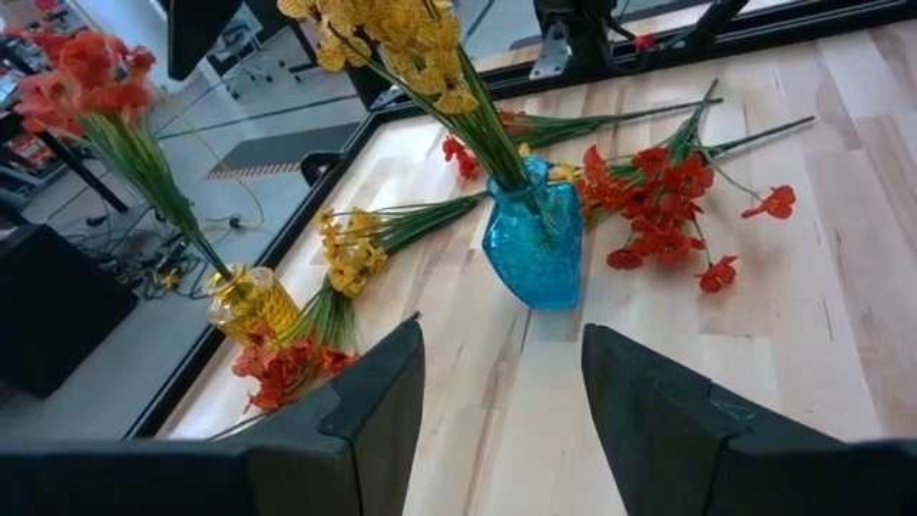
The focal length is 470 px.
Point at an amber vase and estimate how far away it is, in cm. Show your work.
Pixel: (252, 307)
Edges: (217, 326), (279, 282)
Size in pixels = √((279 - 217)² + (326 - 282)²) = 76 px
True size ≈ 6.9 cm
Depth = focal length × true size / size in pixels = 470 × 6.9 / 76 = 42.7 cm
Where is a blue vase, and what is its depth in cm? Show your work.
Pixel: (533, 235)
Edges: (486, 229), (582, 234)
Size in pixels = √((582 - 486)² + (234 - 229)²) = 96 px
True size ≈ 7.6 cm
Depth = focal length × true size / size in pixels = 470 × 7.6 / 96 = 37.2 cm
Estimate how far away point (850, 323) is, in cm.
30.4
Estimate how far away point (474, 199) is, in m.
0.54
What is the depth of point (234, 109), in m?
4.57
